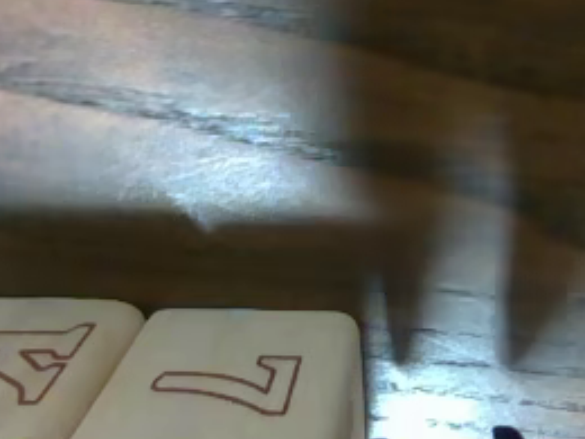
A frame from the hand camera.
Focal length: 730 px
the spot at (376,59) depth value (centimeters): 9
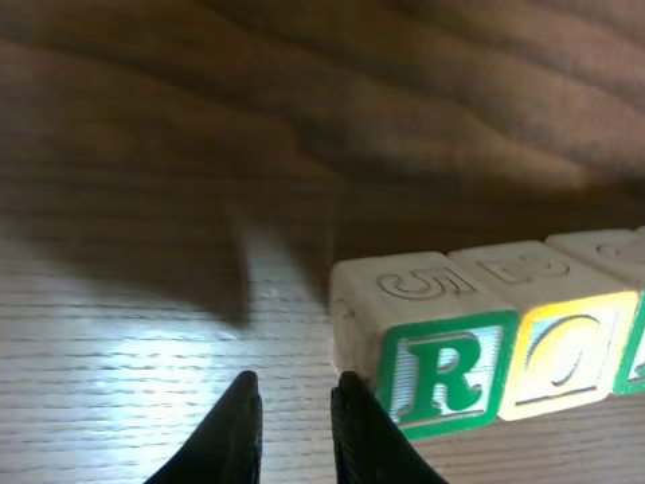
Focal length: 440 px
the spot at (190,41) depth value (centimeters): 8
